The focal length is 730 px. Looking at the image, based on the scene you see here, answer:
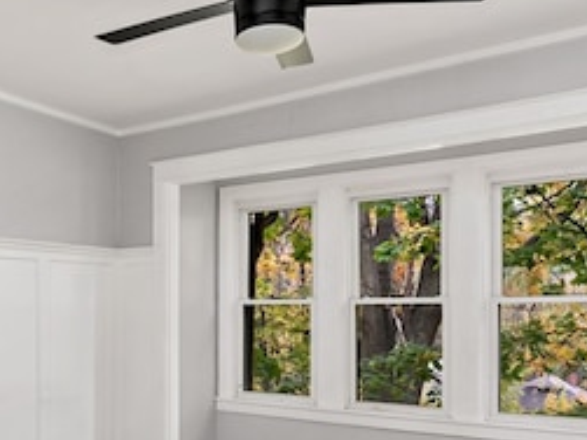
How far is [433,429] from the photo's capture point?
210 inches

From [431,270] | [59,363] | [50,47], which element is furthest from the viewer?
[431,270]

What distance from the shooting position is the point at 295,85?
4.66 metres

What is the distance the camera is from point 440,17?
12.4ft

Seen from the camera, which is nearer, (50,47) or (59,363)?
(50,47)

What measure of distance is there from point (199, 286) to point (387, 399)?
1.71 metres

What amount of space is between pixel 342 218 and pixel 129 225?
1639 millimetres

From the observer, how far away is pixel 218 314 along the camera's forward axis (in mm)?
6182

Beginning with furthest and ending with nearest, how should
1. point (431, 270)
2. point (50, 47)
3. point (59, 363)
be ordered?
point (431, 270)
point (59, 363)
point (50, 47)

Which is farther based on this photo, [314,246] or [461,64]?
[314,246]

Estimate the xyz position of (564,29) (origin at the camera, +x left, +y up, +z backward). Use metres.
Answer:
(-1.27, 0.89, -4.10)

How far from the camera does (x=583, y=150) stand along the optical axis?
514 centimetres

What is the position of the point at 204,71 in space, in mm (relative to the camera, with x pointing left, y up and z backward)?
(528, 832, -4317)

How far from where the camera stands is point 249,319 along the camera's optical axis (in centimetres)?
624

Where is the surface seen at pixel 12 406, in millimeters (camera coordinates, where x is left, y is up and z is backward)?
(1741, -1147, -4245)

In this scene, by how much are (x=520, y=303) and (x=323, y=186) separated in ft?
5.39

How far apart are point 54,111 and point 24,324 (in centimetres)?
144

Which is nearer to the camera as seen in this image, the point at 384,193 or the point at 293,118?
the point at 293,118

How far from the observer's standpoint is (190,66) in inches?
166

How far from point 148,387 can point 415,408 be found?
198 centimetres

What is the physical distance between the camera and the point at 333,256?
5.86 metres

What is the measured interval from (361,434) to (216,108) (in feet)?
8.55

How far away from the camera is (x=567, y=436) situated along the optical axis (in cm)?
495
